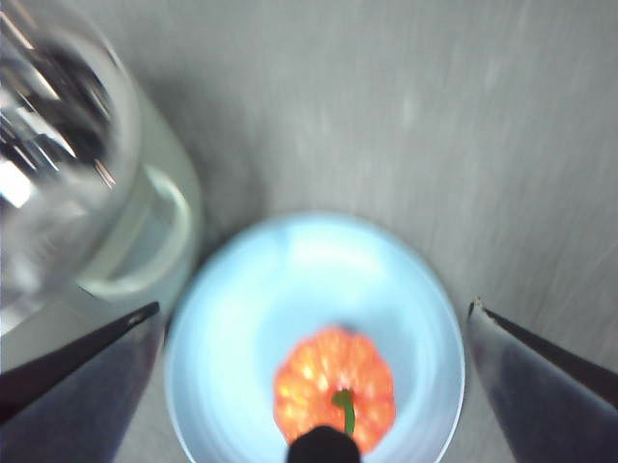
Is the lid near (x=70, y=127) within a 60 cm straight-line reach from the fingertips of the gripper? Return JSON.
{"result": true}

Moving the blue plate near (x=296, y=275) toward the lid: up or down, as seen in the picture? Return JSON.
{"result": "up"}

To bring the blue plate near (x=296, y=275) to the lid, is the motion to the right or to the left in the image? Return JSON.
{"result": "left"}

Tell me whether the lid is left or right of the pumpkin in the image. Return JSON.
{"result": "left"}

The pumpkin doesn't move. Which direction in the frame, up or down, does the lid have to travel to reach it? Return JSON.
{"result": "down"}

